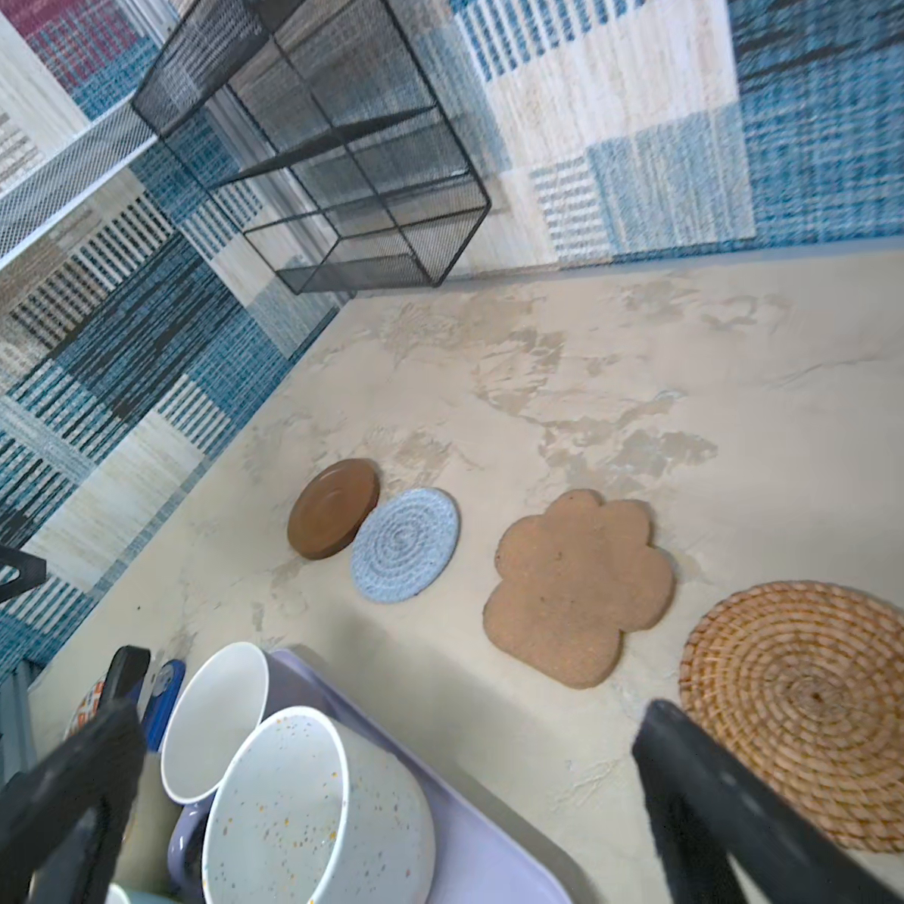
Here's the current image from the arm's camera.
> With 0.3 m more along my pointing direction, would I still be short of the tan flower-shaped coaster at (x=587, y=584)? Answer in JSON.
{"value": false}
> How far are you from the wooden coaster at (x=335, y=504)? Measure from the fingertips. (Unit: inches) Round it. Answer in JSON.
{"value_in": 17}
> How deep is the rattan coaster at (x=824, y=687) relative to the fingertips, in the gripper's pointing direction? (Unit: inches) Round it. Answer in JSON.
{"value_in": 4}
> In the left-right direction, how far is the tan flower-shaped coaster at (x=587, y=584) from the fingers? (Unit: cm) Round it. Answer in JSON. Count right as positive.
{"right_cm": 13}
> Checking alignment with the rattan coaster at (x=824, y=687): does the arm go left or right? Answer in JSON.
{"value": "right"}
